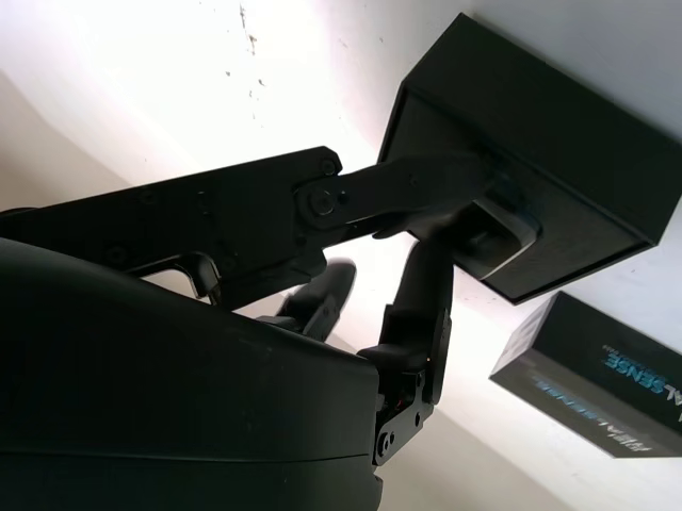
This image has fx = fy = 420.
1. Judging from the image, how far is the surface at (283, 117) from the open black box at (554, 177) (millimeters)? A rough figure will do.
approximately 187 mm
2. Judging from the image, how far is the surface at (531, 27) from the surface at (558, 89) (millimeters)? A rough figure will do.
approximately 22 mm
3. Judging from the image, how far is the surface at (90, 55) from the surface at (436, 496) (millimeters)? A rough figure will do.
approximately 947 mm
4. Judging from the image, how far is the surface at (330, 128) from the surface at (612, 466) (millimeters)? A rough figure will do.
approximately 415 mm
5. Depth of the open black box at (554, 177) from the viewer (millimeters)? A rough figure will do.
approximately 119 mm
